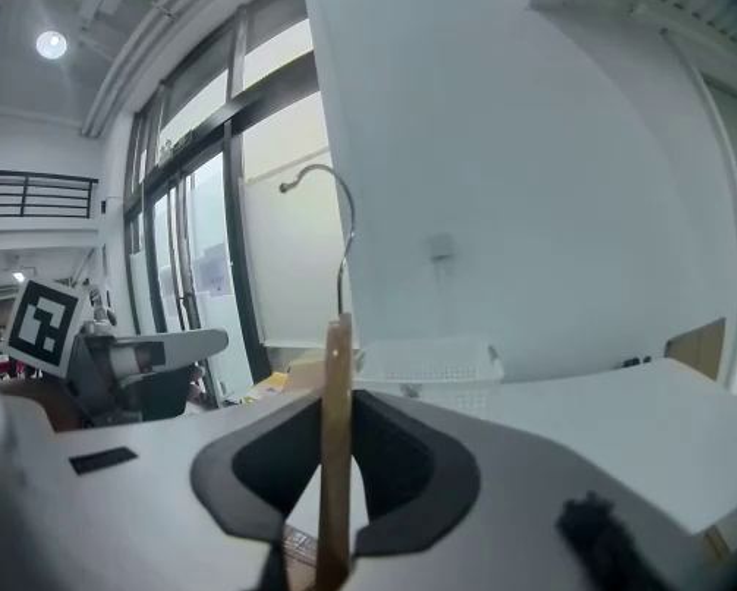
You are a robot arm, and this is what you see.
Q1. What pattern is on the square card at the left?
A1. It has a blocky black-and-white pattern, like a fiducial tag.

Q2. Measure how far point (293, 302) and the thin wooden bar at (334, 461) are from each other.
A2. Best guess: 143 centimeters.

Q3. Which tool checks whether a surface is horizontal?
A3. A spirit level

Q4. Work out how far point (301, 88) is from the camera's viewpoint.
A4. 115 centimeters or so.

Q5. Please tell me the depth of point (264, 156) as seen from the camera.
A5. Around 137 centimeters.

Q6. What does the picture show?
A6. A dark gripper holds a wooden piece with a metal hook, like a clothes hanger seen edge-on, over a white table in a bright room with tall windows.

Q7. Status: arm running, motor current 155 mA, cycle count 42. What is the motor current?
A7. The motor current is 155 mA.

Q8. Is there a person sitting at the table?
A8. No, nobody is sitting at the table.

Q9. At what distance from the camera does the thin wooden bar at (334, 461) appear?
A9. It's about 9 centimeters away.

